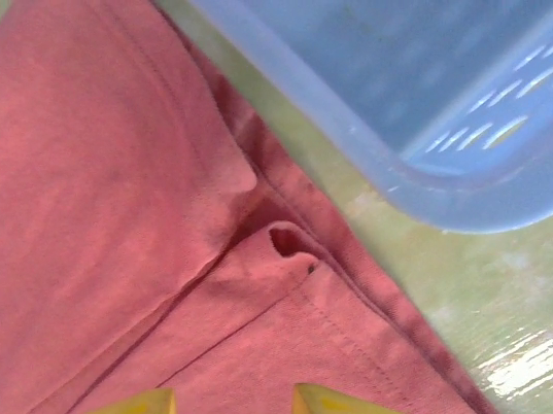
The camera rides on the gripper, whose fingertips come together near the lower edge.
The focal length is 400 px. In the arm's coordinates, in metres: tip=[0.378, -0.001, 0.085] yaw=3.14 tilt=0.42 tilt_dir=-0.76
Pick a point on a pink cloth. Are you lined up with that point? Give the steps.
Pink cloth: at (110, 236)
Spot straight below the gripper: (288, 312)
Error right in the image: about -0.078 m
Error up in the image: about 0.031 m
Image right, in the arm's axes = (cos(yaw), sin(yaw)) = (cos(3.14), sin(3.14)) = (-1.000, 0.002)
Image up, in the arm's axes = (-sin(yaw), cos(yaw)) = (-0.002, -1.000)
Move = error right * image right + error up * image up = -0.078 * (-1.000, 0.002) + 0.031 * (-0.002, -1.000) = (0.078, -0.031) m
Goal = tip + move = (0.378, -0.001) + (0.078, -0.031) = (0.456, -0.032) m
Length of the move = sqrt(0.078^2 + (-0.031)^2) = 0.084 m
Lined up (within 0.02 m)? 0.084 >= 0.02, so no
